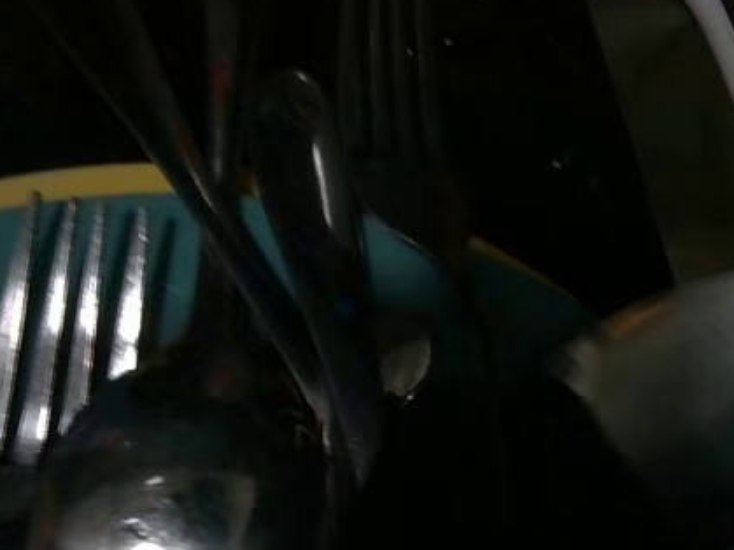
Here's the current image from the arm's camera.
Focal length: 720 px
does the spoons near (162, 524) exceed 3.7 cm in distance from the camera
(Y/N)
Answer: Y
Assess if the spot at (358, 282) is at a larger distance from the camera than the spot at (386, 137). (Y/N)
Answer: N
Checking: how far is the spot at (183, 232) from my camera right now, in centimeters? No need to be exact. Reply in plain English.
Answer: Around 14 cm.
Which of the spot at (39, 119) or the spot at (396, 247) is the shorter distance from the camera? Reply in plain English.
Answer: The spot at (396, 247), by the look of it.
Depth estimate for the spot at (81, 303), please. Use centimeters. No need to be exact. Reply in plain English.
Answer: It's roughly 13 cm from the lens.
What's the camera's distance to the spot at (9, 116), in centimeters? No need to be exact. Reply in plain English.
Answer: Approximately 17 cm.
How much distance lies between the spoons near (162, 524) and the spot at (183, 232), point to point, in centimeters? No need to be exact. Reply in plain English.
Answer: Estimated: 6 cm.
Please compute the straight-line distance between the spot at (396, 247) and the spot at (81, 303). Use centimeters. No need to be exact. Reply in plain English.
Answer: Best guess: 6 cm.
